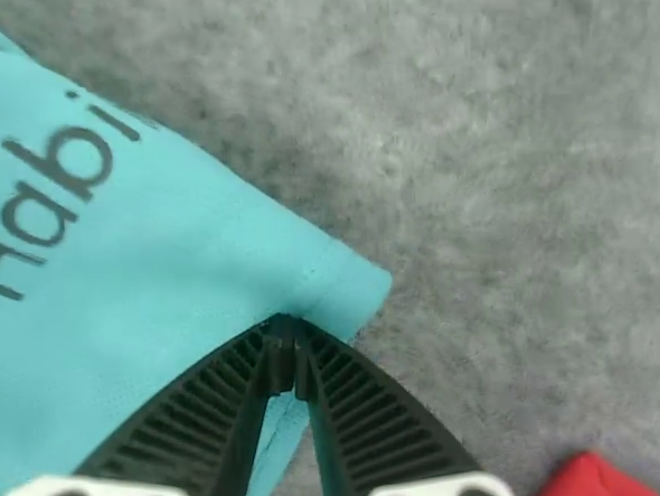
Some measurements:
Tell me the distance between the camera and the spot at pixel 97,267. (Unit: centimeters)
=> 11.5 centimetres
The spot at pixel 97,267 and the spot at pixel 40,272: distance (centimeters)?
=> 1.2 centimetres
Measure the straight-line distance from the spot at pixel 206,230 to the spot at pixel 641,233. (Unit: centimeters)
=> 14.2 centimetres
Now determine: the spot at pixel 641,233 or the spot at pixel 63,411, which is farther from the camera?
=> The spot at pixel 641,233
What is the depth value of the spot at pixel 654,421 (centimeters)?
=> 18.2 centimetres
Compute the depth of the spot at pixel 659,89 in camera coordinates. (Unit: centimeters)
=> 16.1 centimetres
